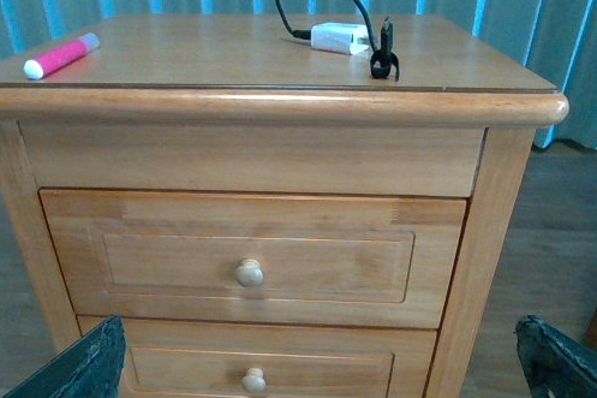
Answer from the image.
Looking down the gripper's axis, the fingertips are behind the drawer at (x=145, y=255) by 0.294 metres.
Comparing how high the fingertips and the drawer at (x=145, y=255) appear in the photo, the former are lower.
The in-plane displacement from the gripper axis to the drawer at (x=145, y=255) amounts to 0.128 metres left and 0.182 metres down.
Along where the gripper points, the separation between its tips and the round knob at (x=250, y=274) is 0.269 metres.
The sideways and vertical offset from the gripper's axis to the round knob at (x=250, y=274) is 0.029 metres left and 0.186 metres down.
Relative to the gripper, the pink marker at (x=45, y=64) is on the left.
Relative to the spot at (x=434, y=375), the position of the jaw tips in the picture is higher.
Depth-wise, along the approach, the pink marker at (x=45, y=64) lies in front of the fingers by 0.326 metres.
